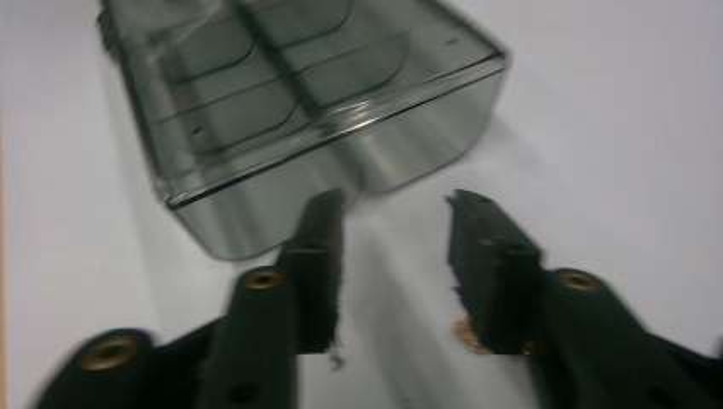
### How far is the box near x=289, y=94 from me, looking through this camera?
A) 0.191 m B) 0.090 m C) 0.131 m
A

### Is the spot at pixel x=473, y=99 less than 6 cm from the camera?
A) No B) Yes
A

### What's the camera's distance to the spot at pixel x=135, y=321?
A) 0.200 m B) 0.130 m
B

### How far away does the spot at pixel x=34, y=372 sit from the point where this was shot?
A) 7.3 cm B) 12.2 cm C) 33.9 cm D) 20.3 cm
B

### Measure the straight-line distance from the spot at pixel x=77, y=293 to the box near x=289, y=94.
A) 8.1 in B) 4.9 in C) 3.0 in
B

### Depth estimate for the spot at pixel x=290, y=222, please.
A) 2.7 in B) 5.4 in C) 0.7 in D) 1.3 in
B

